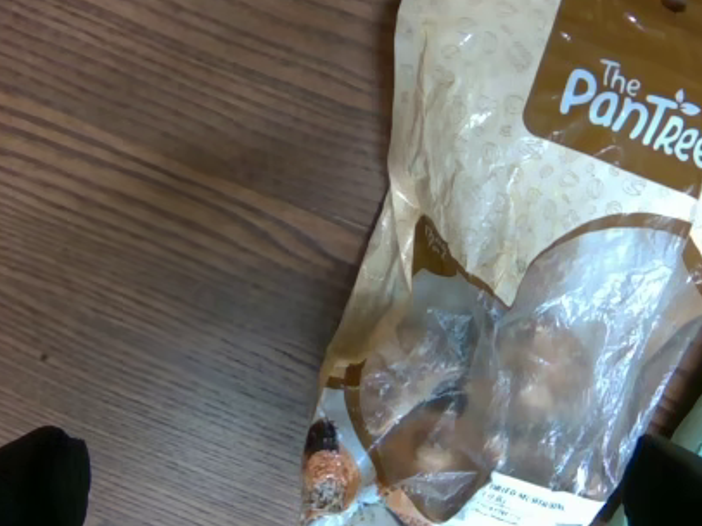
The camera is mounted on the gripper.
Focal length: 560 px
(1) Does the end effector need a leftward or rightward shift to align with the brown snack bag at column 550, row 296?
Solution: Looks like right.
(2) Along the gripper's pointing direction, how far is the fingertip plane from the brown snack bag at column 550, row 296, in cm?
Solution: 8.0 centimetres more.
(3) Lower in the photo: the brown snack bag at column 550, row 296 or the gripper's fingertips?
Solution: The gripper's fingertips are lower in the photo.
